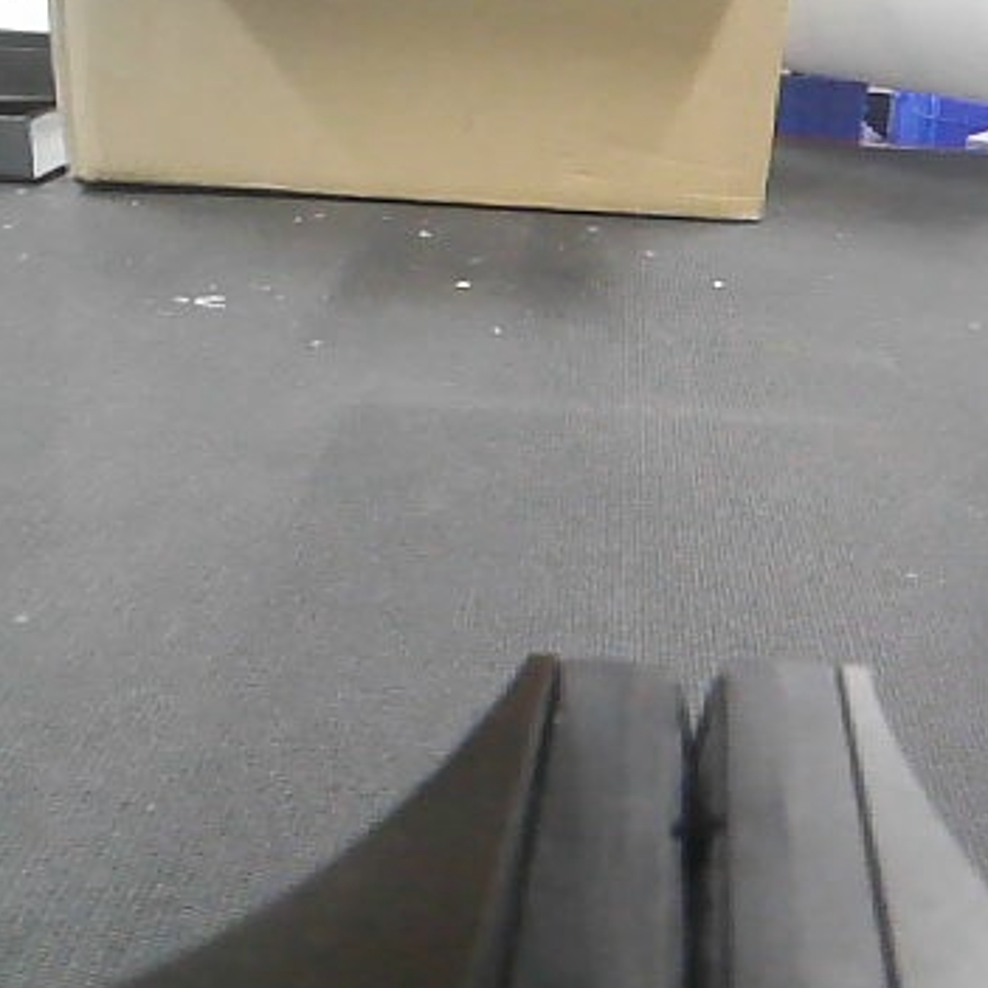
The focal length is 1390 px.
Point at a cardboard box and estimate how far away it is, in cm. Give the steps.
Position in the image: (508, 26)
Edges: (54, 32), (783, 32)
Span in the image = 783 − 54 = 729 px
Physical span ≈ 44.3 cm
Depth = focal length × physical span ÷ span in the image = 1390 × 44.3 ÷ 729 = 84.5 cm
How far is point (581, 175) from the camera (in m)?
0.915
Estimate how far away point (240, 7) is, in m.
0.843
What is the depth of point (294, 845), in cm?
31.9
